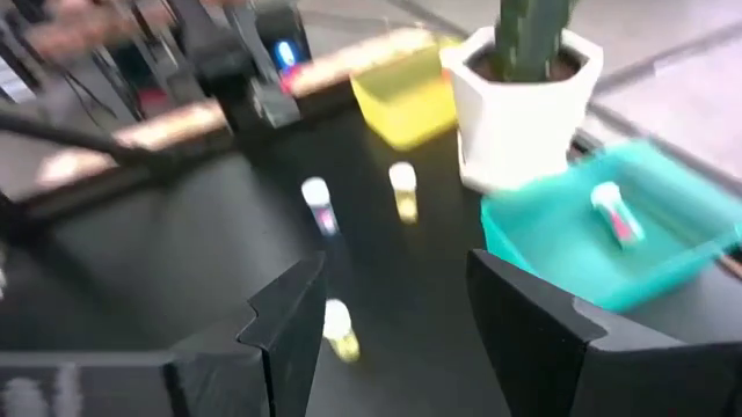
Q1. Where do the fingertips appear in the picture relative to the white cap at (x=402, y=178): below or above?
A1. below

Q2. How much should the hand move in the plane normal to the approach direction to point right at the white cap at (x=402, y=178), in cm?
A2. right by 2.5 cm and down by 5.6 cm

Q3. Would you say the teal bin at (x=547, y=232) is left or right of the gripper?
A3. right

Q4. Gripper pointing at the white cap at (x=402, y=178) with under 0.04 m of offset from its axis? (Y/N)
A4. N

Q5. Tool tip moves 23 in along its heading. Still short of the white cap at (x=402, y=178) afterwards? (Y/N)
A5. N

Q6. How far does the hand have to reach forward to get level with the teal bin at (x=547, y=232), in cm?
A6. 25.6 cm

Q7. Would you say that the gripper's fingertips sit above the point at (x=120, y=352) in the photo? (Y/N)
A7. Y

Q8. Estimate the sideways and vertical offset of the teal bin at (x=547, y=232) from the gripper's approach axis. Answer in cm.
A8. right by 17.2 cm and down by 10.5 cm

